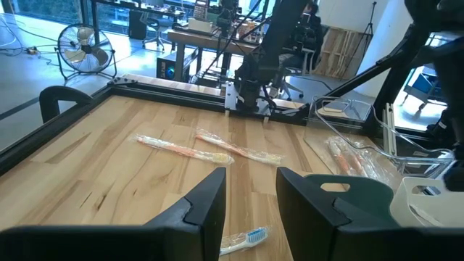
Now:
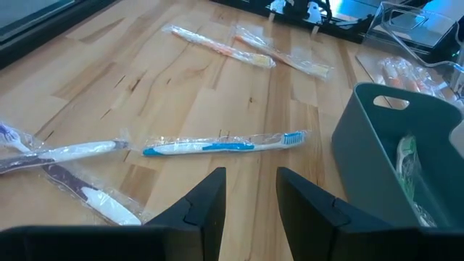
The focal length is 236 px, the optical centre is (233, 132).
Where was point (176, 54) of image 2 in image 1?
[141, 162]
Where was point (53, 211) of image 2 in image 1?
out of view
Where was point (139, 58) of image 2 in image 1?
[105, 172]
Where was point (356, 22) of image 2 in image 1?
[298, 110]
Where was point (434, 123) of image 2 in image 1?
[374, 199]
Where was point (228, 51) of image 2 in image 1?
[190, 152]
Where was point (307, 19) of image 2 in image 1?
[258, 111]
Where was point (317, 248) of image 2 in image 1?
on the gripper
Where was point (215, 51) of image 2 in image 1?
[178, 153]
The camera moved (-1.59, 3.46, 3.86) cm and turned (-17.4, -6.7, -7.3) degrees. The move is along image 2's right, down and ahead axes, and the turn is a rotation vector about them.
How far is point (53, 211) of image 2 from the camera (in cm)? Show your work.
In image 1: out of view, so can't triangulate
Depth ≈ 18.9 cm
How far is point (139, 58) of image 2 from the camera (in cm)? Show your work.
In image 1: (105, 172)
Lens distortion: small
With the camera's turn undone = (105, 172) rotated by (17.4, 6.7, 7.3) degrees = (139, 86)
Disparity in y = 86 - 58 = 28 px
Pixels from centre = 86 - 132 = -46 px
Depth = (focal length · move down - pixels from centre · move ahead) / disparity = (236 · 3.46 - (-46) · 3.86) / 28 = (816.56 - (-177.56)) / 28 = 994.12 / 28 = 35.5 cm
